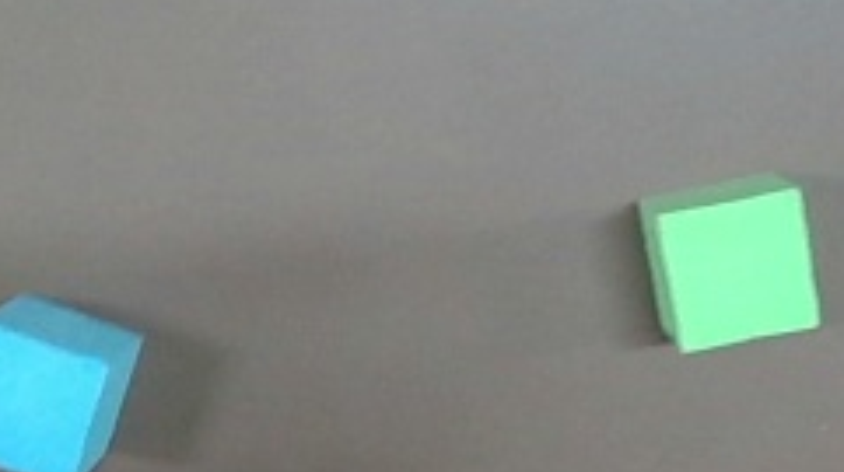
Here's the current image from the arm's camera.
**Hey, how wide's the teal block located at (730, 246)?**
2.5 inches.

